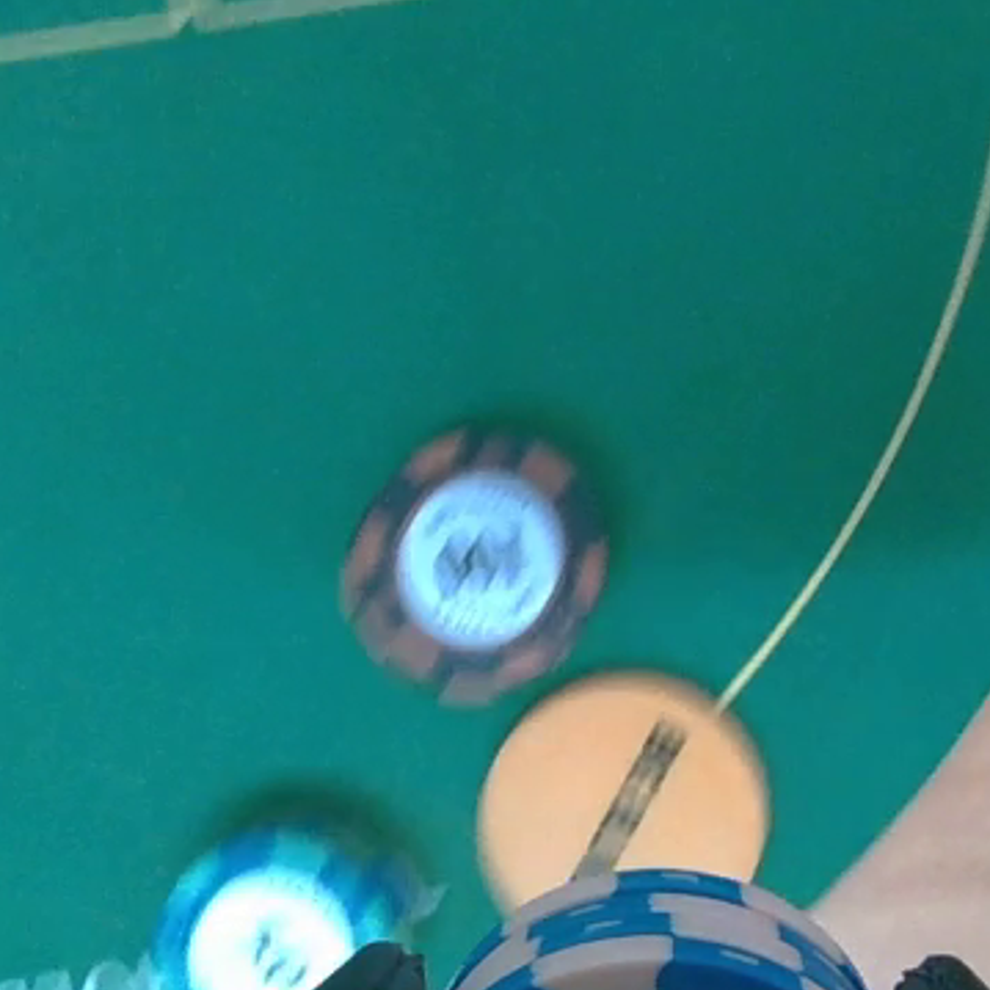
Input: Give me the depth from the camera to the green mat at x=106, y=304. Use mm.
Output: The camera is 184 millimeters from the green mat at x=106, y=304.
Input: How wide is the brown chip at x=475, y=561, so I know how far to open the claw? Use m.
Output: I'd estimate 0.039 meters.
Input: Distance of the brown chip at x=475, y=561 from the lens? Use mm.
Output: That's 177 millimeters.
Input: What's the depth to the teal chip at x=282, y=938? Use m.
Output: Approximately 0.177 meters.
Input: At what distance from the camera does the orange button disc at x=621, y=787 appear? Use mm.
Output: 185 millimeters, roughly.
